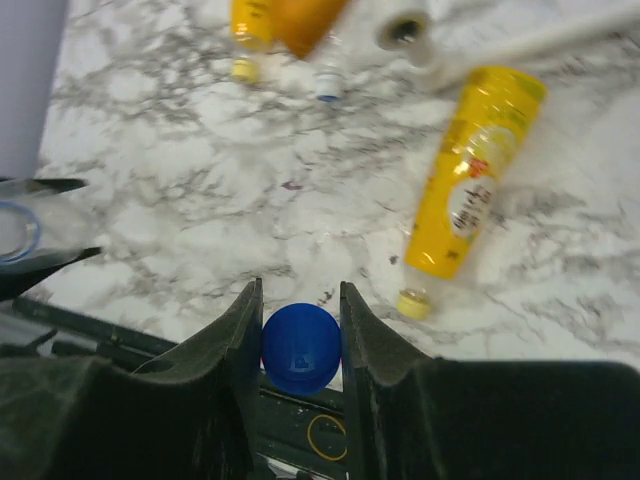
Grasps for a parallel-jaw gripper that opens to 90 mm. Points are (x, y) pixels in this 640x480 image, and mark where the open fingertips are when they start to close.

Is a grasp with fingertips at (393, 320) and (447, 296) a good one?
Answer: Yes

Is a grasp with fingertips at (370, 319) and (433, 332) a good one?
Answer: No

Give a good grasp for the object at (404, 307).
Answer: [[397, 280], [435, 329]]

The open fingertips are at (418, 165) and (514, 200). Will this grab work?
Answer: Yes

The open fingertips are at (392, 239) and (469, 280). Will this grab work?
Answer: No

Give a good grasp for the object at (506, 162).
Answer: [[422, 165], [509, 197]]

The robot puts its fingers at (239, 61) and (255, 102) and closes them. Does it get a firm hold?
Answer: Yes

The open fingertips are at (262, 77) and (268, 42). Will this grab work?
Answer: No

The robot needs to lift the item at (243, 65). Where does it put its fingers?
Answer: [[234, 90], [273, 63]]

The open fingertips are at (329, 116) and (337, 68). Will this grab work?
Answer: Yes

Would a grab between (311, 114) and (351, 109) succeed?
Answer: No

